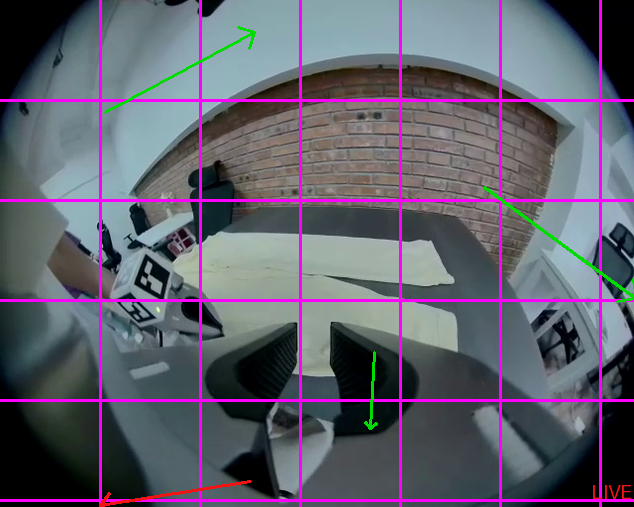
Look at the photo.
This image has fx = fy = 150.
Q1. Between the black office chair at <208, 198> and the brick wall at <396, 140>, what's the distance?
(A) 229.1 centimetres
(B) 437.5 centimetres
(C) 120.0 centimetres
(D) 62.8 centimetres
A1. (C) 120.0 centimetres

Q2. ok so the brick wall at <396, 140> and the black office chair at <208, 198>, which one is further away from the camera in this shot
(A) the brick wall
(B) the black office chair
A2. (B) the black office chair

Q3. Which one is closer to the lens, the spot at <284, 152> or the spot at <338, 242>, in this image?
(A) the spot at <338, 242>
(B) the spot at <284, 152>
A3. (A) the spot at <338, 242>

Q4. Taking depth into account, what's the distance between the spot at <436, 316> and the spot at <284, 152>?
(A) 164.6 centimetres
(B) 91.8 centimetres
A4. (B) 91.8 centimetres

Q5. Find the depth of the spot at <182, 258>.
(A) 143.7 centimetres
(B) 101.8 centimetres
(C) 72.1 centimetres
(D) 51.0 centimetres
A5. (D) 51.0 centimetres

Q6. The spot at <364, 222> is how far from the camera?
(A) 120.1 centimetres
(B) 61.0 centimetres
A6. (B) 61.0 centimetres

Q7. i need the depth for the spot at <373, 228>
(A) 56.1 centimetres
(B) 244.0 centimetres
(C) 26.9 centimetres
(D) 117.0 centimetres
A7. (A) 56.1 centimetres

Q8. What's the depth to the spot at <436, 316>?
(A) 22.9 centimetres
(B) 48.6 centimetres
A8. (A) 22.9 centimetres

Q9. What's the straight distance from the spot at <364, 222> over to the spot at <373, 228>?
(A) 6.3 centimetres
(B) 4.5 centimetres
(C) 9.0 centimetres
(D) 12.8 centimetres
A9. (A) 6.3 centimetres

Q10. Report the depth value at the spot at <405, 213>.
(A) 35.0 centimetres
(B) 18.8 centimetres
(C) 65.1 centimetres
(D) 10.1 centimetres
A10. (C) 65.1 centimetres

